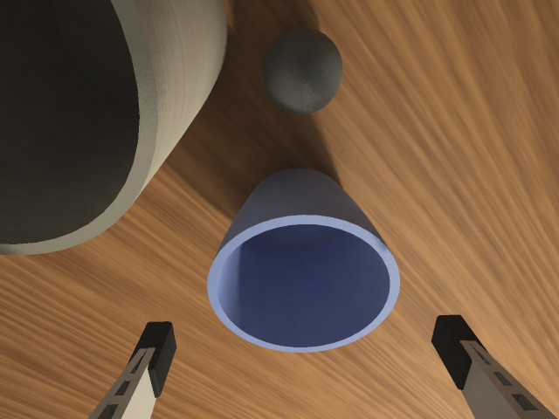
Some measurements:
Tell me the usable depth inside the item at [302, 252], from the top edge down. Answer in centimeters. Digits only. 6.6
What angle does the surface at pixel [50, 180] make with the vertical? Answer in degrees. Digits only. 0
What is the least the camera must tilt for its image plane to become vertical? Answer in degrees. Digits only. 58
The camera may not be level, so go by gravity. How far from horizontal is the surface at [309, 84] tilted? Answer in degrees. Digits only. 9
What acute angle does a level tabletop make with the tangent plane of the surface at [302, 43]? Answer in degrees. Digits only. 48
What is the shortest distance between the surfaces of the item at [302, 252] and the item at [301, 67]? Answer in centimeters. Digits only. 3.3
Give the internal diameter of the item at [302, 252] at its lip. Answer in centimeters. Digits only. 8.1
